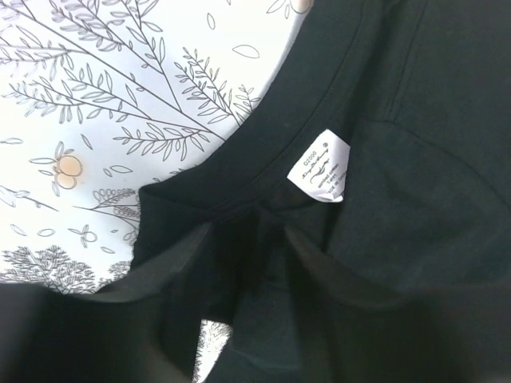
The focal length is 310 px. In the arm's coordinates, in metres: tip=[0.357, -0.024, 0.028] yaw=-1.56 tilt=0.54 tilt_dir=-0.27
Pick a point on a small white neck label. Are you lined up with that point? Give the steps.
Small white neck label: pixel (318, 173)
Spot straight below the gripper: (244, 225)
Gap right in the picture: about 0.034 m
Gap up in the picture: about 0.028 m
Picture right, in the arm's axes = (cos(yaw), sin(yaw)) = (cos(-1.56), sin(-1.56)) = (0.011, -1.000)
Picture up, in the arm's axes = (-sin(yaw), cos(yaw)) = (1.000, 0.011)
Move = gap right * picture right + gap up * picture up = 0.034 * (0.011, -1.000) + 0.028 * (1.000, 0.011) = (0.028, -0.034) m
New position = tip + move = (0.357, -0.024) + (0.028, -0.034) = (0.385, -0.058) m
Length of the move = sqrt(0.028^2 + (-0.034)^2) = 0.044 m
Lined up (within 0.02 m)? 0.044 >= 0.02, so no
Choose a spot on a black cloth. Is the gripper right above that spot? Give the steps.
Black cloth: pixel (405, 77)
Spot straight below the gripper: (244, 225)
Gap right in the picture: about 0.071 m
Gap up in the picture: about 0.070 m
Picture right, in the arm's axes = (cos(yaw), sin(yaw)) = (cos(-1.56), sin(-1.56)) = (0.011, -1.000)
Picture up, in the arm's axes = (-sin(yaw), cos(yaw)) = (1.000, 0.011)
Move = gap right * picture right + gap up * picture up = 0.071 * (0.011, -1.000) + 0.070 * (1.000, 0.011) = (0.071, -0.070) m
New position = tip + move = (0.357, -0.024) + (0.071, -0.070) = (0.428, -0.094) m
Length of the move = sqrt(0.071^2 + (-0.070)^2) = 0.100 m
Lined up (within 0.02 m)? 0.100 >= 0.02, so no
